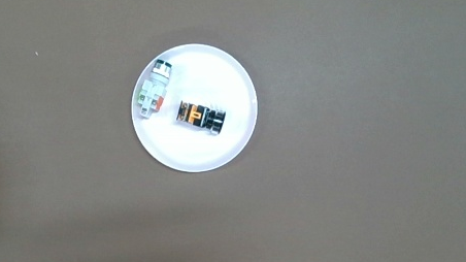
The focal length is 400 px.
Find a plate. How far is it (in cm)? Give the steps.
Location: (207, 77)
Opposite edges: (194, 44), (194, 171)
Size in pixels = 171 − 44 = 127 px
Actual size ≈ 18.4 cm
Distance from the camera = focal length × actual size ÷ size in pixels = 400 × 18.4 ÷ 127 = 58.0 cm
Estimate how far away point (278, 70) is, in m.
0.587
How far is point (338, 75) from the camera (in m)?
0.584
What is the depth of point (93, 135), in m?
0.610
